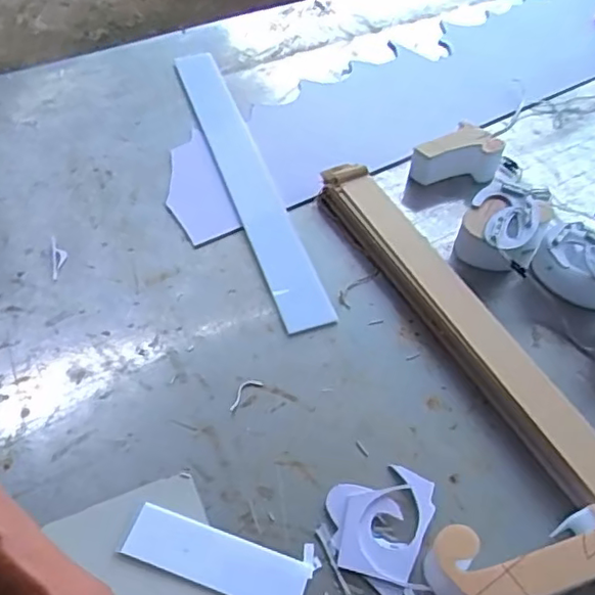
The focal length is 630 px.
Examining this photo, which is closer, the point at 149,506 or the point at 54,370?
the point at 149,506

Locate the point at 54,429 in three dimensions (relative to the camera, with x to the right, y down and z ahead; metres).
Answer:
(-0.199, 0.109, 0.518)

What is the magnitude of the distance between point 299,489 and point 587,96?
66.9 cm

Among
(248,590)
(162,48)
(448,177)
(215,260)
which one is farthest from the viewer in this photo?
(162,48)

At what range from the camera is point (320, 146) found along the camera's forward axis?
869mm

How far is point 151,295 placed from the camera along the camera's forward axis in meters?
0.61

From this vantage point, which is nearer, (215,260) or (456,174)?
(215,260)

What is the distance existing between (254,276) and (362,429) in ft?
0.63

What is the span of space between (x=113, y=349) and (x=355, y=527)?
261 mm

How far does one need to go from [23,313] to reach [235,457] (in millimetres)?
246

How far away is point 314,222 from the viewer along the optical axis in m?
0.68

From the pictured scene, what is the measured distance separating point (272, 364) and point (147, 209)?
233 millimetres

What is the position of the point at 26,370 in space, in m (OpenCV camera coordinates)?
(-0.236, 0.064, 0.549)

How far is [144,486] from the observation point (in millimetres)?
489

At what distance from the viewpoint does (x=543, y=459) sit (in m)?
0.51

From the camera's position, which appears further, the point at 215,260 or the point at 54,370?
the point at 215,260

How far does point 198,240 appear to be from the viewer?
64.7 centimetres

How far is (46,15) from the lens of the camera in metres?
2.37

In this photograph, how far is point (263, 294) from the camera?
610mm

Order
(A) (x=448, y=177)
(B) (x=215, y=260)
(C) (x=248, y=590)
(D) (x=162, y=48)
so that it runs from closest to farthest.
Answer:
(C) (x=248, y=590)
(B) (x=215, y=260)
(A) (x=448, y=177)
(D) (x=162, y=48)

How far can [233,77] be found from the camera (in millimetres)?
841

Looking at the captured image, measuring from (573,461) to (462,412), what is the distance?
0.09 meters

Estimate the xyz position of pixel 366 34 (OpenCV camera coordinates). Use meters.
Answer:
(0.099, -0.376, 0.903)
